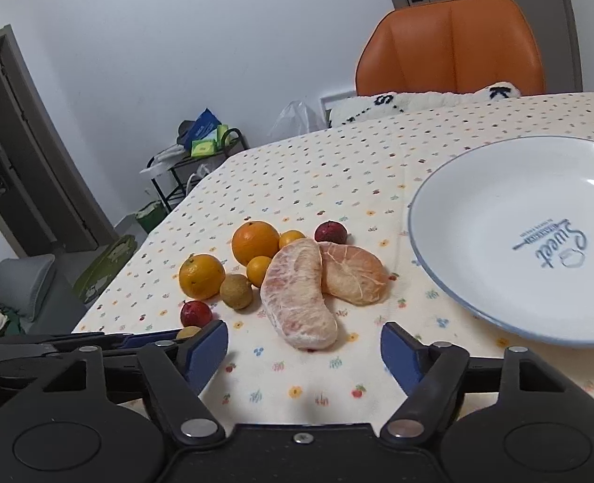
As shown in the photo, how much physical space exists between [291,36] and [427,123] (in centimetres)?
142.7

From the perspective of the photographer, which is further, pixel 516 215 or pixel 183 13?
pixel 183 13

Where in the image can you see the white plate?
[458, 290]

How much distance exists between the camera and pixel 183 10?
1.561m

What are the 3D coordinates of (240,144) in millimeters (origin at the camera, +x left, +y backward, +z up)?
(326, -1971, 561)

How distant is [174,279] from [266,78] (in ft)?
5.450

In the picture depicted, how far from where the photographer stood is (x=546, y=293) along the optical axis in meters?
0.165

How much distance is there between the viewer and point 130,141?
2228 millimetres

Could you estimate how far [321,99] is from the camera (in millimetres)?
1713

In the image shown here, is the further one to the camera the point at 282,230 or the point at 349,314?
the point at 282,230

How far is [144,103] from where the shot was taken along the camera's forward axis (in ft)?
6.578

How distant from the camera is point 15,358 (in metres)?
0.146

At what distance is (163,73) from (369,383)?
216.7 cm

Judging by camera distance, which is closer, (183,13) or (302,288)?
(302,288)

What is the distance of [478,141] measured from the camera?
34.7cm

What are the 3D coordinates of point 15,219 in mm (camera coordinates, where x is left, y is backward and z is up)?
(3048, -2888, 237)

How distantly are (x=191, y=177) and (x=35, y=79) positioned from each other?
64.49 inches

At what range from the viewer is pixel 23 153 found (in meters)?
2.267
